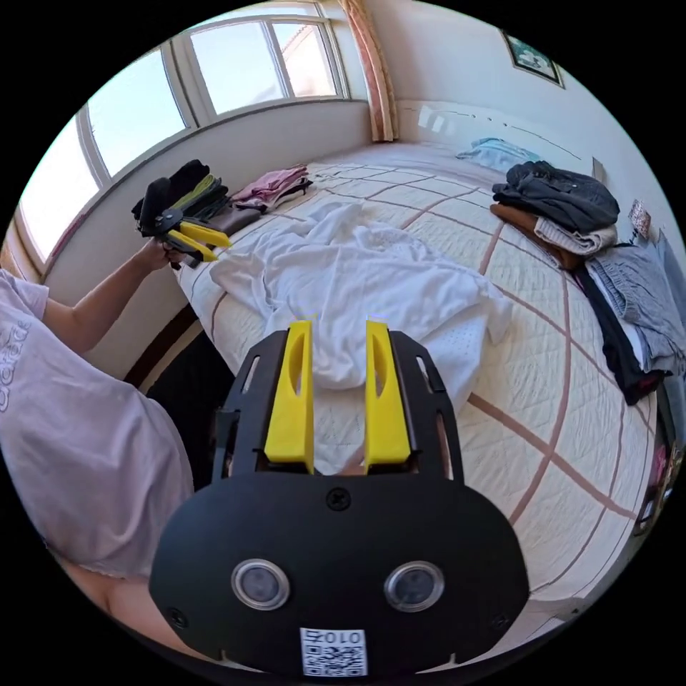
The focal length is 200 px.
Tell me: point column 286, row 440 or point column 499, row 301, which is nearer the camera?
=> point column 286, row 440
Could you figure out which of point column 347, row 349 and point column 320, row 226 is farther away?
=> point column 320, row 226
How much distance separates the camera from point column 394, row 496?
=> 1.8 inches
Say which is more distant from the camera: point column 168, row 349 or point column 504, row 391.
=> point column 168, row 349
